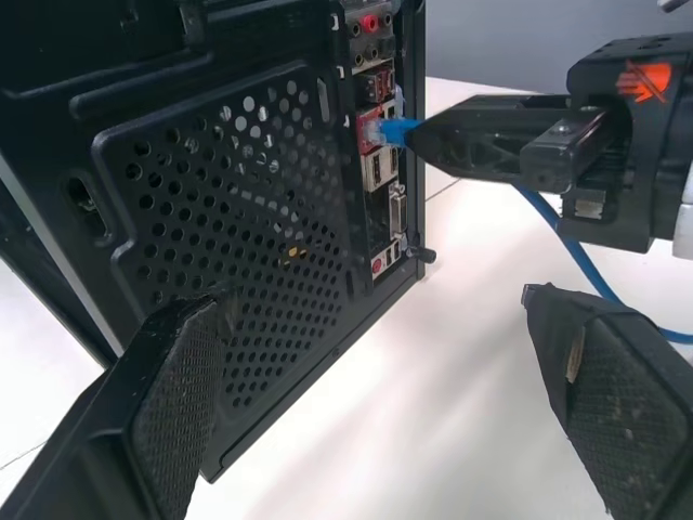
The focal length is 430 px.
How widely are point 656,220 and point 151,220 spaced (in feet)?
0.508

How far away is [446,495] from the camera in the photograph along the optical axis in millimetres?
190

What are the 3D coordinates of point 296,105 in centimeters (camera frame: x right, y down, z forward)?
(-2.0, -6.1, 16.5)

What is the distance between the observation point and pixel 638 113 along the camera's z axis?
118mm

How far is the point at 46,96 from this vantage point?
103 mm

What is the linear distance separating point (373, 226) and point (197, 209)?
11.4 cm

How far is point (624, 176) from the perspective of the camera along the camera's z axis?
0.126 meters

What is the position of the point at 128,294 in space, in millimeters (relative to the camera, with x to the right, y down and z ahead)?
(-70, 10, 137)

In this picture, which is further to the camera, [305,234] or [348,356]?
[348,356]

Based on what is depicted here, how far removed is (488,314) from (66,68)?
0.248 meters

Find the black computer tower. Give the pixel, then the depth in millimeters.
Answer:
(218, 195), 151 millimeters

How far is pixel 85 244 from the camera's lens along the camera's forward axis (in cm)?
12.2

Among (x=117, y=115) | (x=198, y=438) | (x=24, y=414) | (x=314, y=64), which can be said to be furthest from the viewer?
(x=24, y=414)

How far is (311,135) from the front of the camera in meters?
0.177

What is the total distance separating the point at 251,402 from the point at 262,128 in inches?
4.97

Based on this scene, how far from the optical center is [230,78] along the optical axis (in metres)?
0.140

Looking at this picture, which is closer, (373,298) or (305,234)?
(305,234)

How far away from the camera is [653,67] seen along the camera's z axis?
0.368 ft
